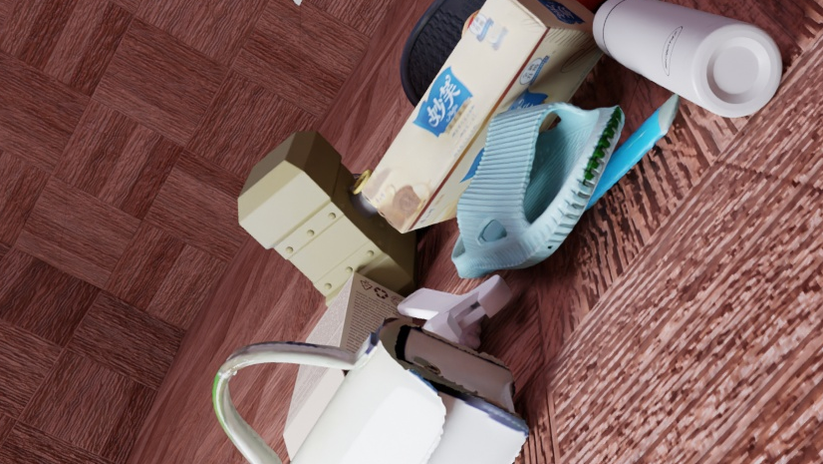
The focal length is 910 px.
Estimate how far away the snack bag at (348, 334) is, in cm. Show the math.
Opposite edges: (404, 297), (288, 458)
True size across the view: about 17.7 cm
Apparent size = sqrt((404 - 288)^2 + (458 - 297)^2) = 198 px
Depth = focal length * true size / apparent size = 910 * 17.7 / 198 = 81.3 cm
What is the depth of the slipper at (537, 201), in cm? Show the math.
Opposite edges: (619, 106), (459, 276)
True size across the view: about 17.3 cm
Apparent size = sqrt((619 - 459)^2 + (276 - 106)^2) = 233 px
Depth = focal length * true size / apparent size = 910 * 17.3 / 233 = 67.6 cm
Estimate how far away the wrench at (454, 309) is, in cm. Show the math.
Opposite edges: (397, 306), (504, 306)
True size across the view: about 8.9 cm
Apparent size = 504 - 397 = 107 px
Depth = focal length * true size / apparent size = 910 * 8.9 / 107 = 75.7 cm
